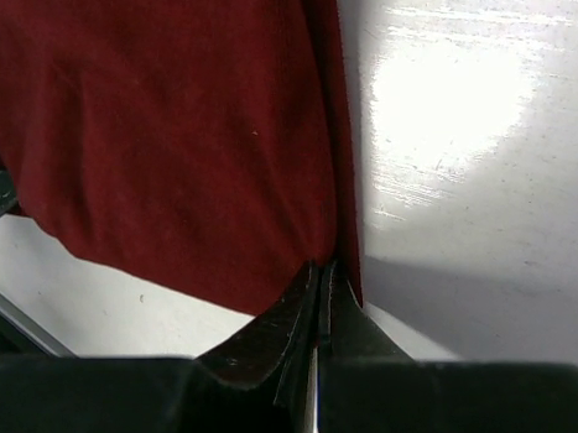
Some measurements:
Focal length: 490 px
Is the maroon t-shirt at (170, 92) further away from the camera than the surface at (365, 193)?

Yes

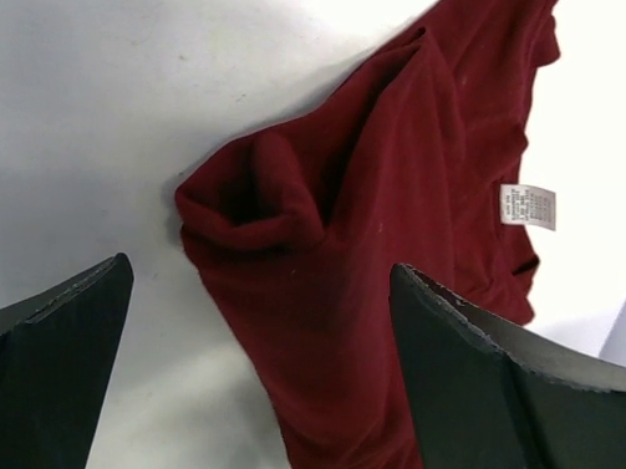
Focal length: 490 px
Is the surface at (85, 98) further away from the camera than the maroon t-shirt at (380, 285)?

No

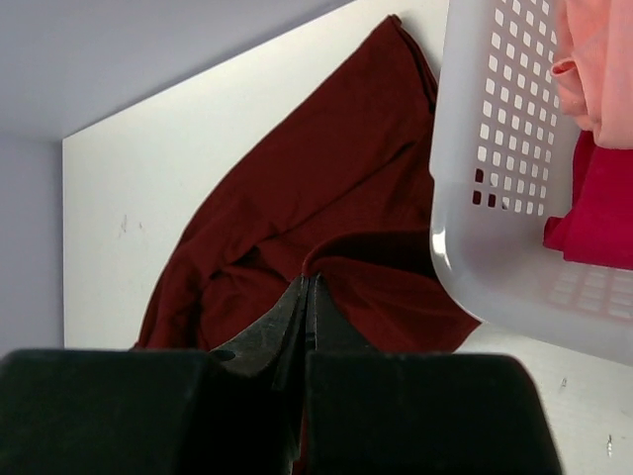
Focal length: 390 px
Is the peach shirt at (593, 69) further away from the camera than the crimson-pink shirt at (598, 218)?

No

